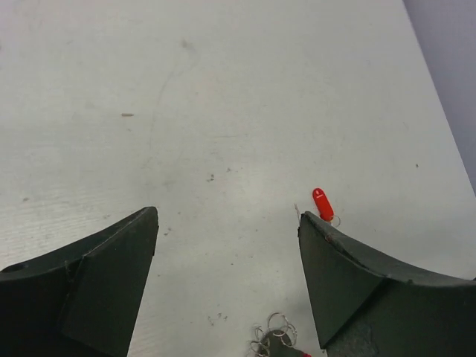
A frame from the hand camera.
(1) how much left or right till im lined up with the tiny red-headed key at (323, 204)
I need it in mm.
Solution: right 123 mm
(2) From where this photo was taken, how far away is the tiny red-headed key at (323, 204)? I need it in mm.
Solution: approximately 406 mm
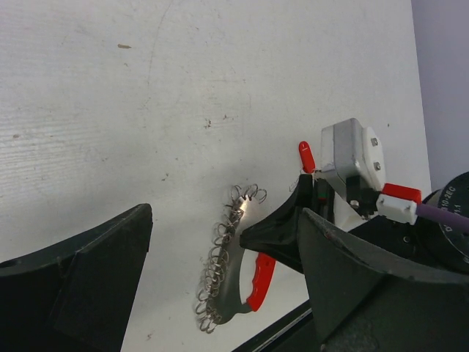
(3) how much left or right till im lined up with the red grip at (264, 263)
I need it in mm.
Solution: right 44 mm
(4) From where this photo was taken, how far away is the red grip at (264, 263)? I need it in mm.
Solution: approximately 364 mm
